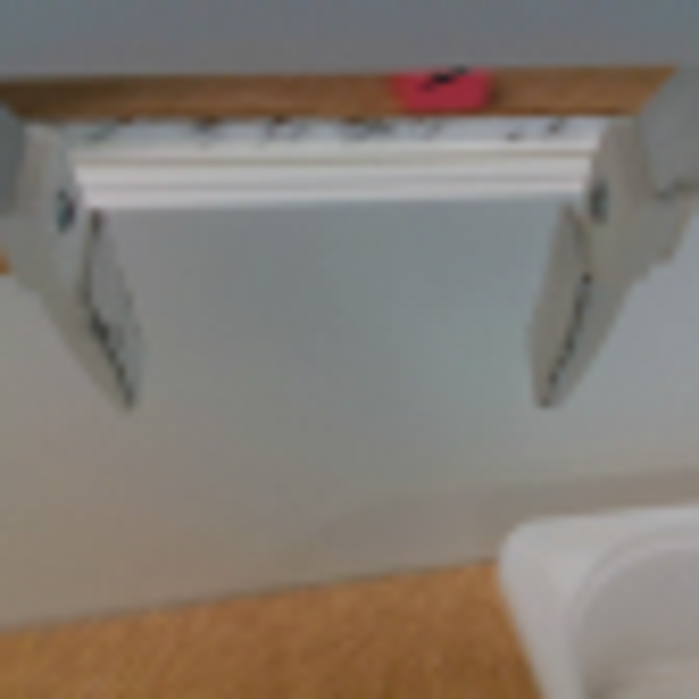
Pixel (478, 278) has a depth from the camera of 34.1 centimeters.
Looking at pixel (653, 428) and pixel (370, 320), the camera sits closer to pixel (370, 320).
Along the camera's viewing axis, pixel (461, 253) is 33.7 centimeters out.
